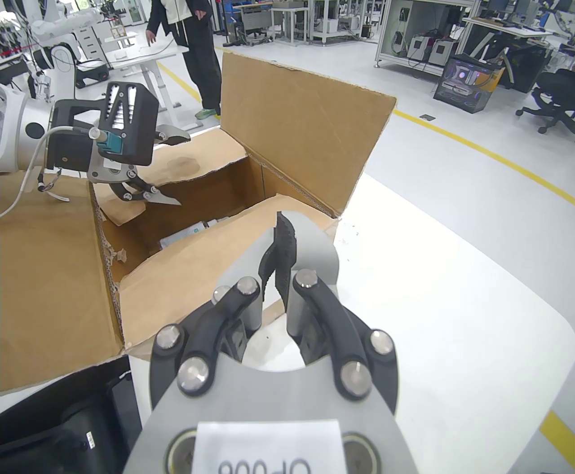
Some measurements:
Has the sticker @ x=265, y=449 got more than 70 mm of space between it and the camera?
No.

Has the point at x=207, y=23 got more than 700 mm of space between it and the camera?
Yes.

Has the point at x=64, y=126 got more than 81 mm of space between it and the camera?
Yes.

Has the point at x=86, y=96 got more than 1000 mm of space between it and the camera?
Yes.

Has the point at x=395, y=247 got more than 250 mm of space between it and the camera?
Yes.

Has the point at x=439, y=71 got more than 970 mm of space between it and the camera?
Yes.

